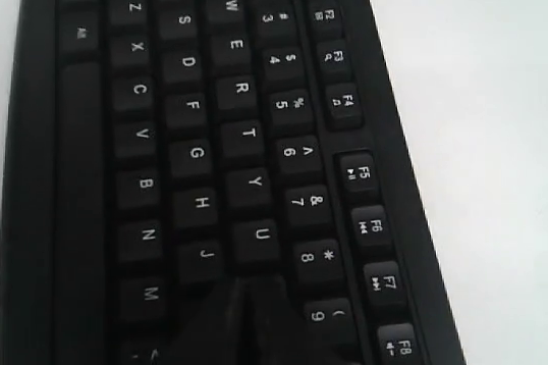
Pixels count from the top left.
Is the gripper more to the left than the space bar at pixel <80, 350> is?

no

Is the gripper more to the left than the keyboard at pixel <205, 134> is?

no

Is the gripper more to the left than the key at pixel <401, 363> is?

yes

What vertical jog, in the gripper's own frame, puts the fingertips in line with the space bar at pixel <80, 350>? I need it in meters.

Go 0.025 meters down.

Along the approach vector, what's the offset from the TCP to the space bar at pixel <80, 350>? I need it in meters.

Around 0.029 meters forward.

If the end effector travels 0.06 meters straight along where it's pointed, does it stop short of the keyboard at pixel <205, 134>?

yes

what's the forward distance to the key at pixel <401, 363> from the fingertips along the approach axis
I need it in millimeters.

Approx. 22 millimeters.

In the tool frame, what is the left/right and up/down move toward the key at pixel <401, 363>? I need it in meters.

It's 0.047 meters right and 0.025 meters down in the gripper's frame.

